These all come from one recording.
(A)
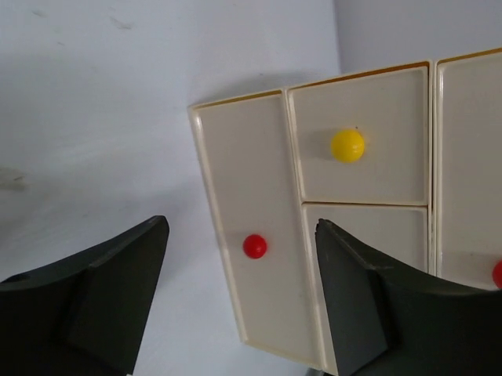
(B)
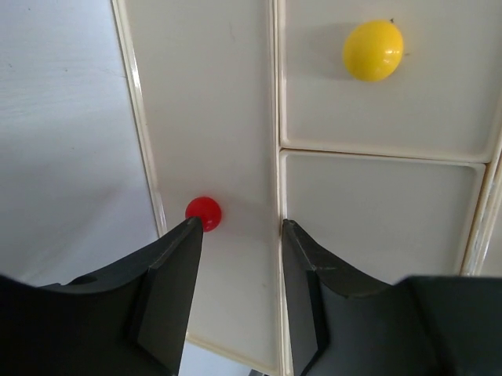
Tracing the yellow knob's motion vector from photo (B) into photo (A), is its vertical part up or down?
Down
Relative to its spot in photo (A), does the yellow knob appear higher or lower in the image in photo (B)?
Higher
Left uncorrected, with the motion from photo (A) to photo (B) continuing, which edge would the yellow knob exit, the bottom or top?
Top
